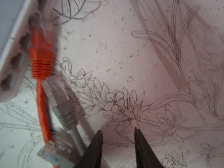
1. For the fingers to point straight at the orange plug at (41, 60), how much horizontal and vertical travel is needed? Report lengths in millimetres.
57 to the left, 68 up
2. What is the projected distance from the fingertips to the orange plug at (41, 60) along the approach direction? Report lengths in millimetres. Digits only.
11
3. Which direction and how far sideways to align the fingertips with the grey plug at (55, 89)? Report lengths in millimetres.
50 to the left
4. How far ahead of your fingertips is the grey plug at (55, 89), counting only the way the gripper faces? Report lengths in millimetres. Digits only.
6
